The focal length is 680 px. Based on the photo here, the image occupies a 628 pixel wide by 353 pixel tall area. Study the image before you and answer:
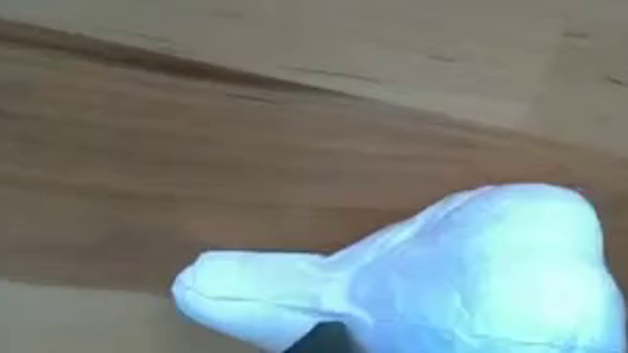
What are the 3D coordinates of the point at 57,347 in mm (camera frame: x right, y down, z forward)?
(-45, 31, 128)

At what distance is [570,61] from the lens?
11.5 centimetres

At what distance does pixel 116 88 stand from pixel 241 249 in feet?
0.112

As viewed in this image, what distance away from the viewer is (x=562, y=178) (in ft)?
0.412

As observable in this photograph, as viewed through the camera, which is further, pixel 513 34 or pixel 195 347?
pixel 195 347

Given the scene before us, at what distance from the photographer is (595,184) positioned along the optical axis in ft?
0.417

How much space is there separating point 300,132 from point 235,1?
0.075 ft

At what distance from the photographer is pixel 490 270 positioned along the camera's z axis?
9.0cm

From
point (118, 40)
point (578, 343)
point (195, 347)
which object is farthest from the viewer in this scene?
point (195, 347)

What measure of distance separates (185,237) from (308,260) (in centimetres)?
2.2

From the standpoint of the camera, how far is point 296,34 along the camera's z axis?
107 millimetres

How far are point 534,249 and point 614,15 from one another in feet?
0.156

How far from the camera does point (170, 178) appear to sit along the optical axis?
11.6 cm

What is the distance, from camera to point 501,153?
121 millimetres

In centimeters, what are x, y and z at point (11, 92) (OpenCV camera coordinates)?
(-4.3, -1.2, 10.7)

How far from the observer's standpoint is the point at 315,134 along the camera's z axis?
0.115 m

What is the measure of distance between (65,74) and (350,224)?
0.168 feet

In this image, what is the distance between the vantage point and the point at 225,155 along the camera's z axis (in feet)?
0.377

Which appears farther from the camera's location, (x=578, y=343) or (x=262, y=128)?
(x=262, y=128)

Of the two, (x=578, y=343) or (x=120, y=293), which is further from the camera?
(x=120, y=293)

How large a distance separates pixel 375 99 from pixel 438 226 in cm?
2.4

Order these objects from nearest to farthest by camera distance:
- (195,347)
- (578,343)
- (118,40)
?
(578,343) → (118,40) → (195,347)

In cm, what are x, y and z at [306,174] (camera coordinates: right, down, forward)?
(-0.1, 0.0, 11.8)
